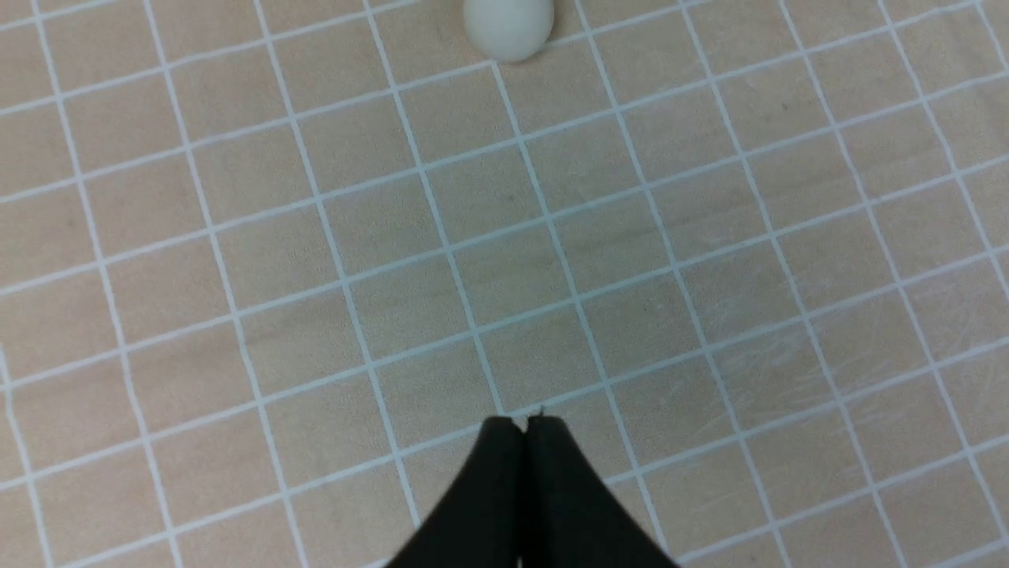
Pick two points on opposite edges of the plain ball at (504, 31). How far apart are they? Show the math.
Actual size ≈ 3.7 cm
Edge pixels: (467, 31), (550, 31)
Apparent size = 550 - 467 = 83 px
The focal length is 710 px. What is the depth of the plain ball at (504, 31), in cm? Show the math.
Distance = focal length · actual size / apparent size = 710 · 3.7 / 83 = 31.7 cm
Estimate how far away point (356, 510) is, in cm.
29.6
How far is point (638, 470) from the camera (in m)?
0.305
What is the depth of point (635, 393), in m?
0.311
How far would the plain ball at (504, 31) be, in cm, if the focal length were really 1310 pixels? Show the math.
Distance = focal length · actual size / apparent size = 1310 · 3.7 / 83 = 58.4 cm
